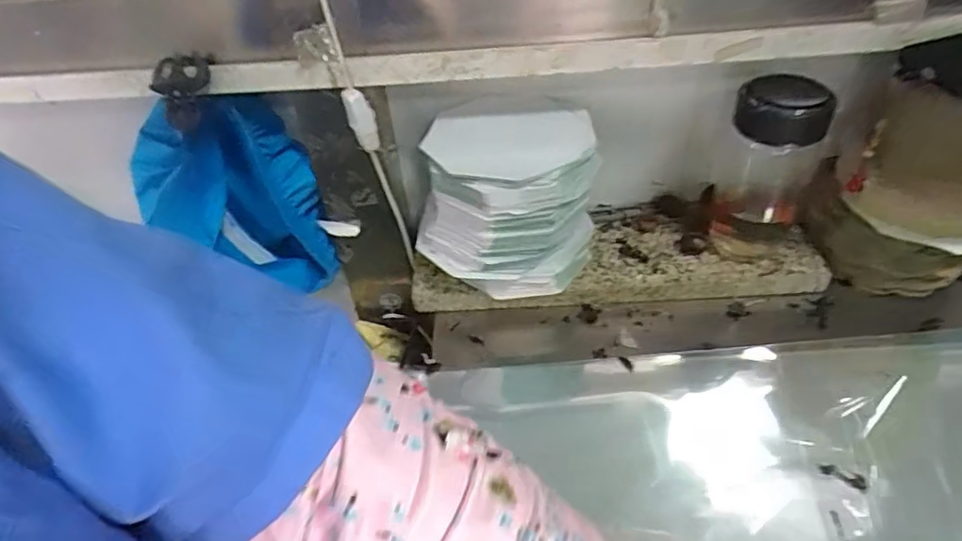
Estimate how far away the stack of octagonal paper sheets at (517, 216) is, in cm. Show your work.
Endpoints: (507, 113), (507, 300)
Real size ≈ 19.3 cm
Size in the image = 300 - 113 = 187 px
Focal length ≈ 600 px
Depth = focal length * real size / size in the image = 600 * 19.3 / 187 = 61.9 cm
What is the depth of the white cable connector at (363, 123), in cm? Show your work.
Endpoints: (353, 88), (370, 151)
Real size ≈ 6.4 cm
Size in the image = sqrt((370 - 353)^2 + (151 - 88)^2) = 65 px
Depth = focal length * real size / size in the image = 600 * 6.4 / 65 = 59.1 cm
